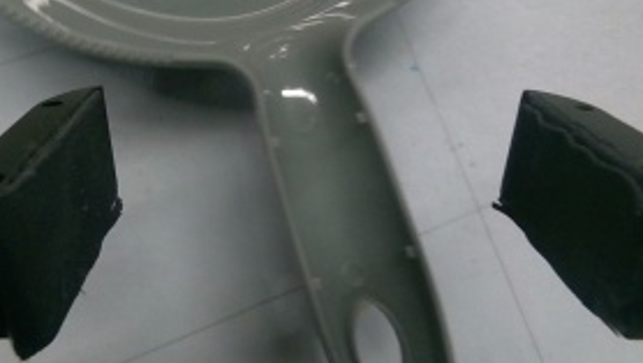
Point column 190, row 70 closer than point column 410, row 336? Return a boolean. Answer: False
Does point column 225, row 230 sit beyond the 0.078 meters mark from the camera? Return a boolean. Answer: True
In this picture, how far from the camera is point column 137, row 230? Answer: 0.136 meters.
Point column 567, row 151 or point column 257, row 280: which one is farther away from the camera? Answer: Point column 257, row 280.
